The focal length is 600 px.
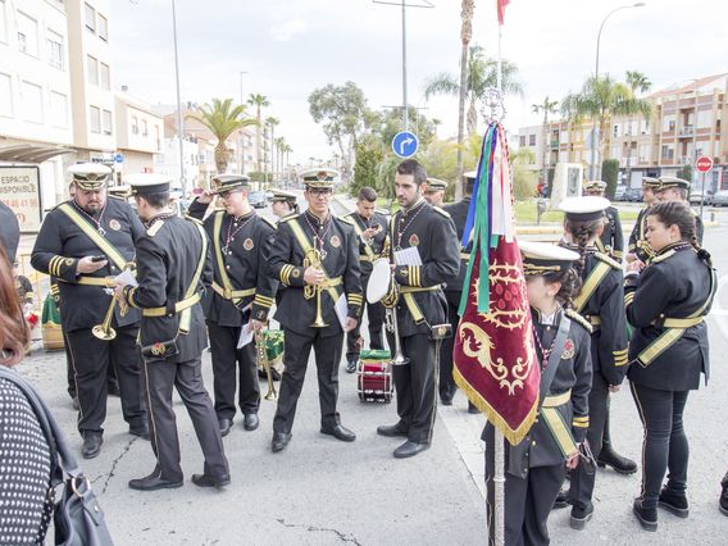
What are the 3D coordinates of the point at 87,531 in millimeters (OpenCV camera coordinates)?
(-757, 709, 1658)

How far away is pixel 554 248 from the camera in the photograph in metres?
3.11

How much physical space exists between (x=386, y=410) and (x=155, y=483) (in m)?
2.33

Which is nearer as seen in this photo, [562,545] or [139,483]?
[562,545]

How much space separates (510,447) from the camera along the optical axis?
9.80ft

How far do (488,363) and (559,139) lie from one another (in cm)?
7925

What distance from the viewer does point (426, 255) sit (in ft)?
16.3

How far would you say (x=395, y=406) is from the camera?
599 centimetres

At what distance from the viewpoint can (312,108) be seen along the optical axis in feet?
210

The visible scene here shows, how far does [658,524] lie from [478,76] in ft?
101

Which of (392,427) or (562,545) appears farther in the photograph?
(392,427)

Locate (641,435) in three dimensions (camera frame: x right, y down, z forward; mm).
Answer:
(2418, 1412, 5169)

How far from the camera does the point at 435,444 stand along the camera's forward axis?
5.07m

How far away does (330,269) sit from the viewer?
507 cm

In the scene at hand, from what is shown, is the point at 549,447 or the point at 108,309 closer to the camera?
the point at 549,447

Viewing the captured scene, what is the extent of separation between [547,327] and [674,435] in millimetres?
1557

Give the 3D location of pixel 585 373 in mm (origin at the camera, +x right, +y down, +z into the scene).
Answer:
(1186, 539, 3186)

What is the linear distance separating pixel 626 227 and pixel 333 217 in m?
23.7

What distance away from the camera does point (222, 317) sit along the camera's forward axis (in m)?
5.62

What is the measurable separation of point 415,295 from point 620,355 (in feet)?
5.61

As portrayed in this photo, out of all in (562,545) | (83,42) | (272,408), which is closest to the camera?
(562,545)

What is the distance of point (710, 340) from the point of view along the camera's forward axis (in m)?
8.27

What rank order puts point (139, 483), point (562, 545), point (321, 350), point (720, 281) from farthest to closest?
point (720, 281) → point (321, 350) → point (139, 483) → point (562, 545)
